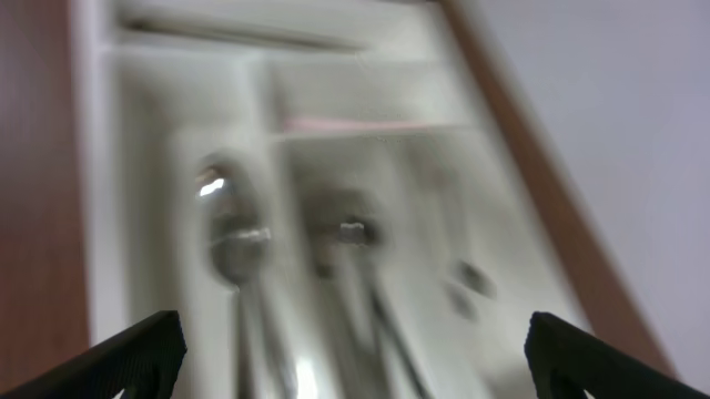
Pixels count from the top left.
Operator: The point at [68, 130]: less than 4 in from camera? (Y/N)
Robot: N
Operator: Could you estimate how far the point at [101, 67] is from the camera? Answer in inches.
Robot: 9.5
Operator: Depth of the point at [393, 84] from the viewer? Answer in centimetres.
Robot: 38.2
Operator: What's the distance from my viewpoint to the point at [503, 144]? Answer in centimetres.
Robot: 45.6
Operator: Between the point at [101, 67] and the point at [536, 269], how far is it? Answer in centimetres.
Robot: 37.0
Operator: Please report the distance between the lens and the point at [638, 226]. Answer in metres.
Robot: 0.403
